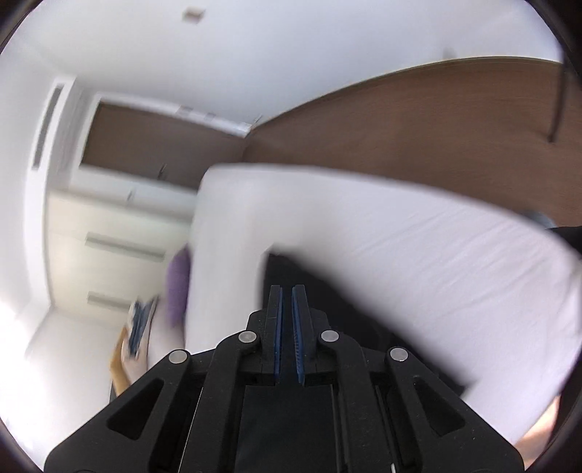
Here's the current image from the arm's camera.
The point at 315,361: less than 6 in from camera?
yes
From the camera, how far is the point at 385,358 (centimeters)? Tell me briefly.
The point at 385,358 appears at a camera distance of 6.8 cm.
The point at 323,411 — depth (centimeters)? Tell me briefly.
Measured from the camera, the point at 323,411 is 15.5 cm away.
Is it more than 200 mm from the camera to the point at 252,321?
no
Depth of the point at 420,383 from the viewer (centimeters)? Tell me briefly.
Seen from the camera, the point at 420,383 lies at a depth of 5.3 cm.
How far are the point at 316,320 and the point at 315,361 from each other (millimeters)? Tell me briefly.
Going straight from the point at 316,320 to the point at 315,361 covers 27 mm.
